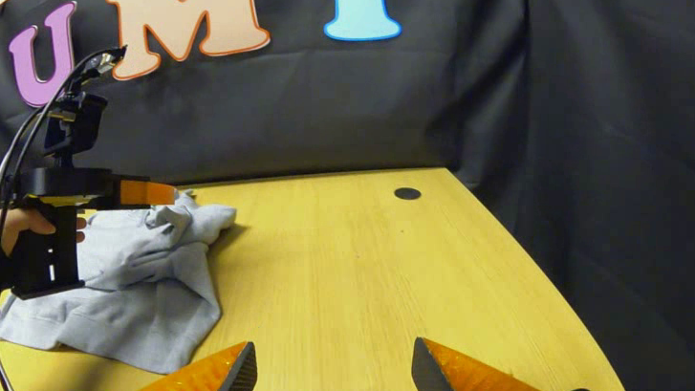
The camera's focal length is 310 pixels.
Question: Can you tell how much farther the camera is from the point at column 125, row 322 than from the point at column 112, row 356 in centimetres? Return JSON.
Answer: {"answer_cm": 4.8}

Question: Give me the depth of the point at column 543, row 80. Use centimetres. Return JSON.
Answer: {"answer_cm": 61.6}

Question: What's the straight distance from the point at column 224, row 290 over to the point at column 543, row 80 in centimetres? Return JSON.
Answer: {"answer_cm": 86.3}

